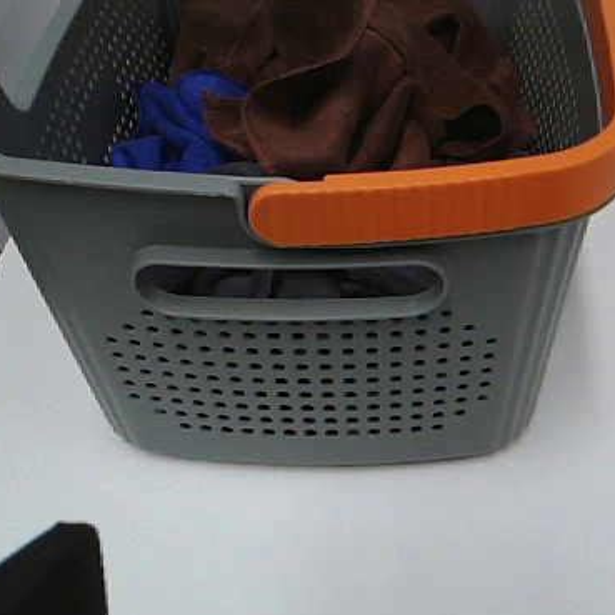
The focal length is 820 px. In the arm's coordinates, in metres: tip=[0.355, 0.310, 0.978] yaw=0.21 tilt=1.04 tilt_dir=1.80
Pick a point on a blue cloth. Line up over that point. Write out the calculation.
Blue cloth: at (172, 122)
Spot straight below the gripper: below the image
Error right in the image ≈ -0.122 m
Error up in the image ≈ 0.361 m
Image right, in the arm's axes = (cos(yaw), sin(yaw)) = (cos(0.21), sin(0.21)) = (0.978, 0.208)
Image up, in the arm's axes = (-sin(yaw), cos(yaw)) = (-0.208, 0.978)
Move = error right × image right + error up × image up = -0.122 × (0.978, 0.208) + 0.361 × (-0.208, 0.978) = (-0.194, 0.328) m
New position = tip + move = (0.355, 0.310) + (-0.194, 0.328) = (0.161, 0.638) m
Distance to move = √((-0.194)² + 0.328²) = 0.381 m
Lined up already (within 0.02 m)? 0.381 ≥ 0.02, so no
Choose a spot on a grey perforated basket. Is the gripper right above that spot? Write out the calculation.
Grey perforated basket: at (332, 357)
Spot straight below the gripper: below the image
Error right in the image ≈ -0.021 m
Error up in the image ≈ 0.172 m
Image right, in the arm's axes = (cos(yaw), sin(yaw)) = (cos(0.21), sin(0.21)) = (0.978, 0.208)
Image up, in the arm's axes = (-sin(yaw), cos(yaw)) = (-0.208, 0.978)
Move = error right × image right + error up × image up = -0.021 × (0.978, 0.208) + 0.172 × (-0.208, 0.978) = (-0.056, 0.164) m
New position = tip + move = (0.355, 0.310) + (-0.056, 0.164) = (0.299, 0.474) m
Distance to move = √((-0.056)² + 0.164²) = 0.173 m
Lined up (within 0.02 m)? 0.173 ≥ 0.02, so no
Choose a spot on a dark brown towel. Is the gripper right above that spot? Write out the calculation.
Dark brown towel: at (372, 85)
Spot straight below the gripper: below the image
Error right in the image ≈ -0.004 m
Error up in the image ≈ 0.326 m
Image right, in the arm's axes = (cos(yaw), sin(yaw)) = (cos(0.21), sin(0.21)) = (0.978, 0.208)
Image up, in the arm's axes = (-sin(yaw), cos(yaw)) = (-0.208, 0.978)
Move = error right × image right + error up × image up = -0.004 × (0.978, 0.208) + 0.326 × (-0.208, 0.978) = (-0.072, 0.318) m
New position = tip + move = (0.355, 0.310) + (-0.072, 0.318) = (0.283, 0.628) m
Distance to move = √((-0.072)² + 0.318²) = 0.326 m
Lined up (within 0.02 m)? 0.326 ≥ 0.02, so no
